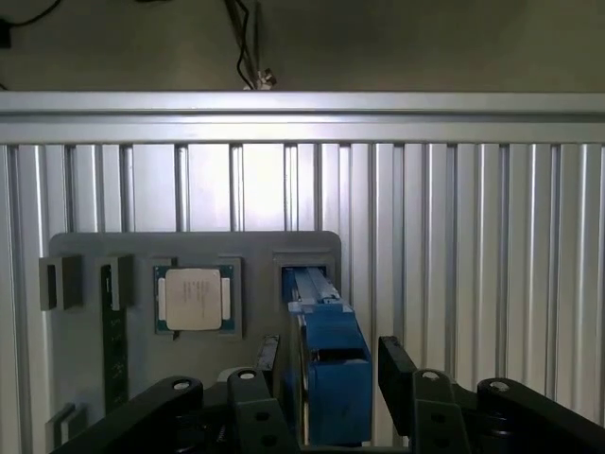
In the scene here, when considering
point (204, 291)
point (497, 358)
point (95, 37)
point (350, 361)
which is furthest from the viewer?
point (95, 37)

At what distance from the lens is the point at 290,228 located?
27.2 centimetres

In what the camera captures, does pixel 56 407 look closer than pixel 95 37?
Yes

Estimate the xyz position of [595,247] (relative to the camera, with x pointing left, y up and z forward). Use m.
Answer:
(-0.225, -0.012, 0.282)

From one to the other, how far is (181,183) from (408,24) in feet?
3.541

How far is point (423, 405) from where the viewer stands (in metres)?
0.084

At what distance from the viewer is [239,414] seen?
0.080 m

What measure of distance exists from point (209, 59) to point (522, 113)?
999 mm

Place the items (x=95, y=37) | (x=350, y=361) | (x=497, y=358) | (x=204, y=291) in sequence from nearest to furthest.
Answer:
(x=350, y=361) → (x=204, y=291) → (x=497, y=358) → (x=95, y=37)

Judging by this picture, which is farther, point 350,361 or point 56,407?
point 56,407

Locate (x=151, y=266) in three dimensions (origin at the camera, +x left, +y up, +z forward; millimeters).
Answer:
(103, -24, 254)

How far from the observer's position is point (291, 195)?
0.893 feet

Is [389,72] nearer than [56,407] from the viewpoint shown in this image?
No

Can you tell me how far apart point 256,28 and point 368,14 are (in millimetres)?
330

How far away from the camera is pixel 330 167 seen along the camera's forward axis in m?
0.273

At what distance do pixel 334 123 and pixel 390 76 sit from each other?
0.931m

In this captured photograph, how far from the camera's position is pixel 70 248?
258 millimetres

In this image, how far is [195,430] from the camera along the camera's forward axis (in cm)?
9.3

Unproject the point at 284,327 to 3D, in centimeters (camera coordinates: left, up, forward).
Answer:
(1.3, -6.9, 26.5)

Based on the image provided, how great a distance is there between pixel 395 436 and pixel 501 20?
49.32 inches

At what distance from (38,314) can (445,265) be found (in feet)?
0.988

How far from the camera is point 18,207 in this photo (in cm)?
26.5

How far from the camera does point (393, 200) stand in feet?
0.904
